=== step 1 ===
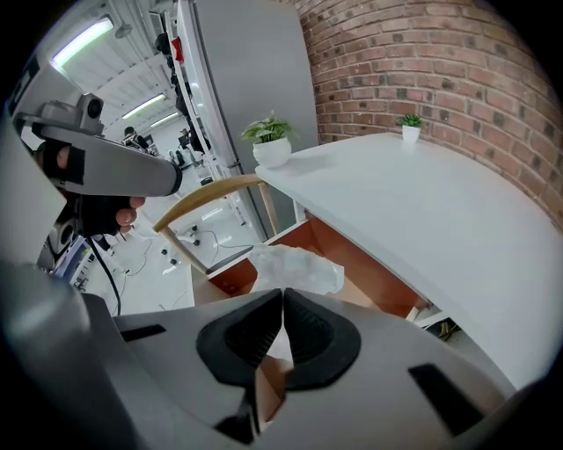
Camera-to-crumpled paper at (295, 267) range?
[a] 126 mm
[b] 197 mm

[a]

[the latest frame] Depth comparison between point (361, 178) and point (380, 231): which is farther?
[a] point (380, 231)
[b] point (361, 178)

[b]

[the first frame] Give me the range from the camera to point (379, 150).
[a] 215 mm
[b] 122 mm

[a]

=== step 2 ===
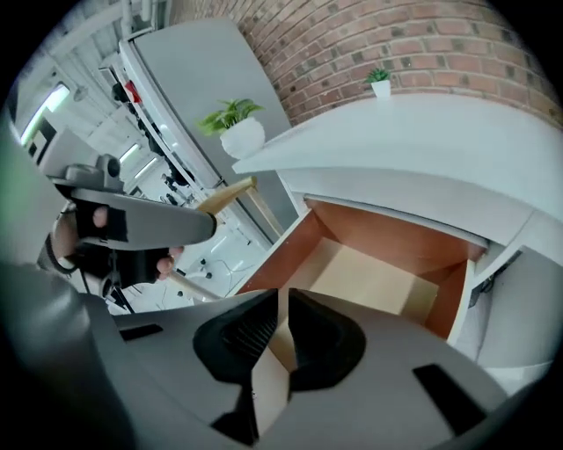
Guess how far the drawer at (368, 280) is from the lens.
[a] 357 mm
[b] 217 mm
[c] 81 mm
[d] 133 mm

[b]

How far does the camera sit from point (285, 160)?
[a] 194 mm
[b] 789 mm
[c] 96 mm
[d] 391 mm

[c]

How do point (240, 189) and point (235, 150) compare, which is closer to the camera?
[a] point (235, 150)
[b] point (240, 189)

[a]

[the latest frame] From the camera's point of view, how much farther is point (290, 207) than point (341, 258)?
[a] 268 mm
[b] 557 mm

[b]

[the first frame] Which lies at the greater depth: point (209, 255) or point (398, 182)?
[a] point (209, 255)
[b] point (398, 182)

[a]

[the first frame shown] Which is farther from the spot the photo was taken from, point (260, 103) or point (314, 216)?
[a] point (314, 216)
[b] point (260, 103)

[b]

